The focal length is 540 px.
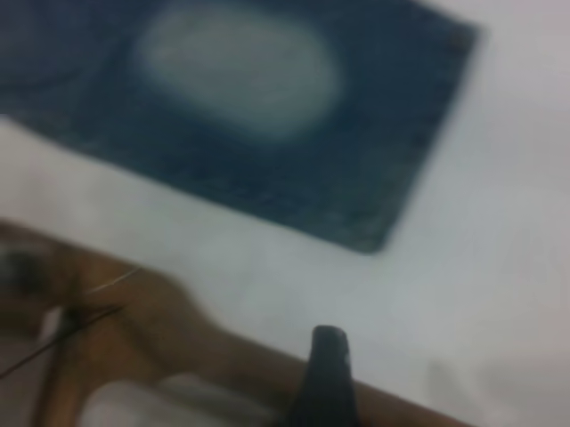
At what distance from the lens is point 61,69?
0.465 meters

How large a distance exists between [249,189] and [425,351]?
6.52 inches

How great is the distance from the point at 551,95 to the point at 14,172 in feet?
1.364

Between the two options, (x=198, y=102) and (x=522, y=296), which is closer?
(x=522, y=296)

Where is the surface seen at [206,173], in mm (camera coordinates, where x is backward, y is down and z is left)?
(-413, -34, 57)

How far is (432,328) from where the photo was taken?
348 mm

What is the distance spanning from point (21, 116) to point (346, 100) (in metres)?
0.276

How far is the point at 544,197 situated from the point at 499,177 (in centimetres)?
3.0

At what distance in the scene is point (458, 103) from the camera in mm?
370

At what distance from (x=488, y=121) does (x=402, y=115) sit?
0.185 feet

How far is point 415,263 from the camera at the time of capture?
1.176 ft

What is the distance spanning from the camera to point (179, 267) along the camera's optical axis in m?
0.405

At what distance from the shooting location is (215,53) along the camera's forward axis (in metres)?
0.429

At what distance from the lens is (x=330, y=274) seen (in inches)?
14.67

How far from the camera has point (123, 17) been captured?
459mm

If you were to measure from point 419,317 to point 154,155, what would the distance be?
9.20 inches

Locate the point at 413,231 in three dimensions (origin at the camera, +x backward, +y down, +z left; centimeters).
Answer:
(-36.2, 0.9, -8.9)

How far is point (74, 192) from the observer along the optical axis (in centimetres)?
44.2

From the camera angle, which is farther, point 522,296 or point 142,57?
point 142,57

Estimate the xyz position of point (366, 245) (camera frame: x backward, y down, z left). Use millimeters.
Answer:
(-369, 18, -59)

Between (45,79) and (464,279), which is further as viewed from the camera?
(45,79)
